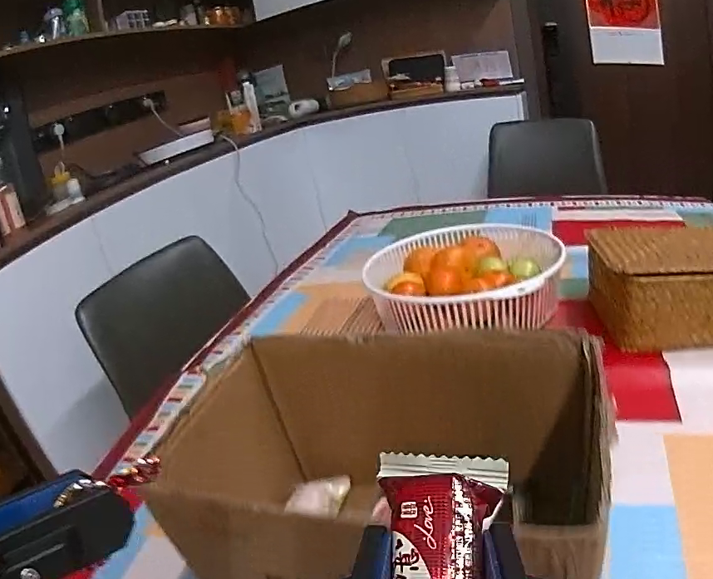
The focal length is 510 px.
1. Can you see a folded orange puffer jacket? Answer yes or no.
No.
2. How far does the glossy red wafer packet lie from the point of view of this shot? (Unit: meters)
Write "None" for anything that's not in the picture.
0.09 m.
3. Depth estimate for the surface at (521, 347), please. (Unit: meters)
0.28 m.
